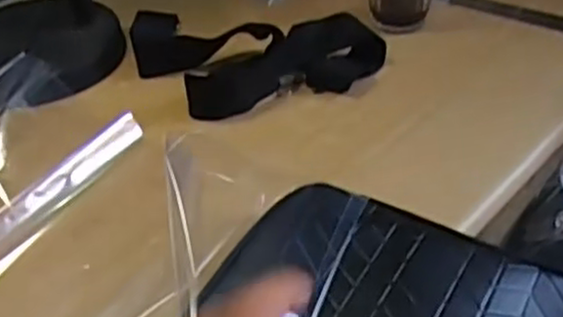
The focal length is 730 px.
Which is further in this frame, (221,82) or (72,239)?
(221,82)

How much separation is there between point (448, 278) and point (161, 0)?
474mm

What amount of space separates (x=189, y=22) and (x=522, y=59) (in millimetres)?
317

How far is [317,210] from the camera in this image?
0.457 meters

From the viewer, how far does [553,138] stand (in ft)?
1.838

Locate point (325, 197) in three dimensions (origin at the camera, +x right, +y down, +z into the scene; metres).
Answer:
(0.028, 0.025, 0.468)

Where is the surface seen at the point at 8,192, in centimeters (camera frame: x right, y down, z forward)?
(-20.0, 2.5, 52.9)

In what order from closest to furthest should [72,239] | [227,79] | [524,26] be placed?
[72,239]
[227,79]
[524,26]

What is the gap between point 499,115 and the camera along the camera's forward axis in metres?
0.582

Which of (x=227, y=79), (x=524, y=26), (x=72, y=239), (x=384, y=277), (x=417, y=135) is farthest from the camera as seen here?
(x=524, y=26)

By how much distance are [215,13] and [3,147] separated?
26.9cm

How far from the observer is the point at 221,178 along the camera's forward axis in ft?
1.739

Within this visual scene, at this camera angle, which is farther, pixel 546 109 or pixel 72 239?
pixel 546 109

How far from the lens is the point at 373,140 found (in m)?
0.567

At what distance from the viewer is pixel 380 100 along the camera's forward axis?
1.997ft

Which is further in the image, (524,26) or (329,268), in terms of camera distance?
(524,26)

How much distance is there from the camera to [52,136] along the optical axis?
1.886ft

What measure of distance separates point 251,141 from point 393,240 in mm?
173

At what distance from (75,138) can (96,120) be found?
26 mm

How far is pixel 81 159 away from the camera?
549 millimetres

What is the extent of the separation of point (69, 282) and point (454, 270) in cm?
24.1

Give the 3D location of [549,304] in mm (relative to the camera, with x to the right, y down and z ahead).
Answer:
(150, 82, 416)

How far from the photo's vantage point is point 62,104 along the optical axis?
0.602m
